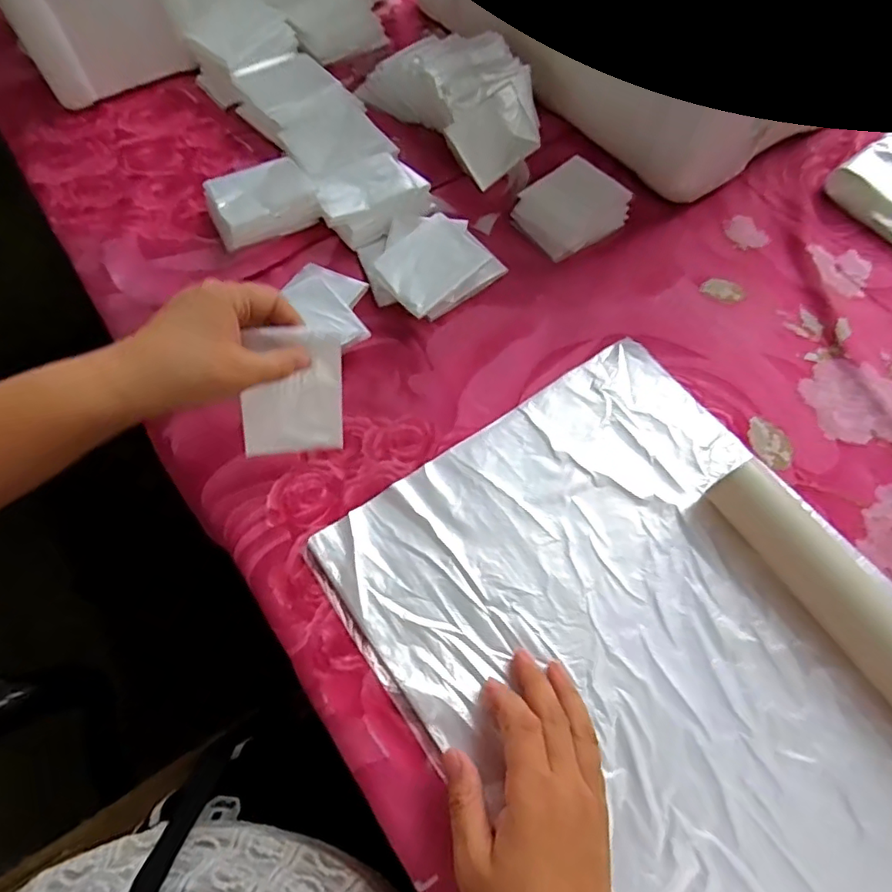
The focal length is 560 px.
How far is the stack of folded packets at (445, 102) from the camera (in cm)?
54.2
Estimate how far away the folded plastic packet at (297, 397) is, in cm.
36.4
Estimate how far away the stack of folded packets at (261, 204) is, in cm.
49.2
